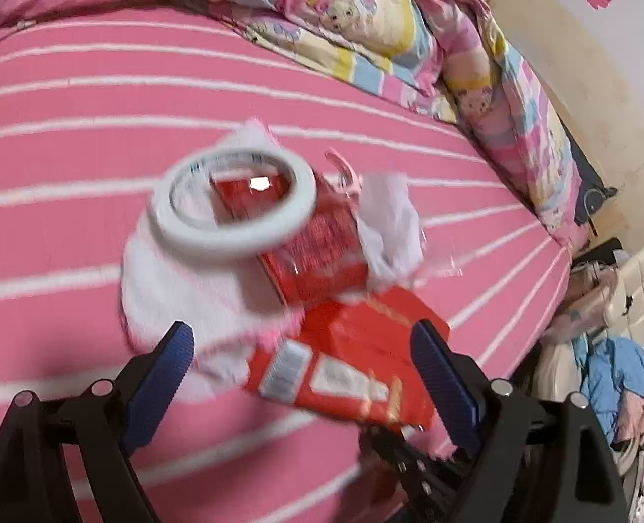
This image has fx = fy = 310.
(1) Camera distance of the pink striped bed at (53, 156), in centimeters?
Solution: ~15.8 cm
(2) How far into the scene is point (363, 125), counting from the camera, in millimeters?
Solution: ~410 mm
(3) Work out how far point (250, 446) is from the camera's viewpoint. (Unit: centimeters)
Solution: ~17.6 cm
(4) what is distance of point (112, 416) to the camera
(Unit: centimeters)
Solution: ~6.1 cm
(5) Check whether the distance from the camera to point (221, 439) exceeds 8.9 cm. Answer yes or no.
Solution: yes
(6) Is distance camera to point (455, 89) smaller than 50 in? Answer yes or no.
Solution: yes
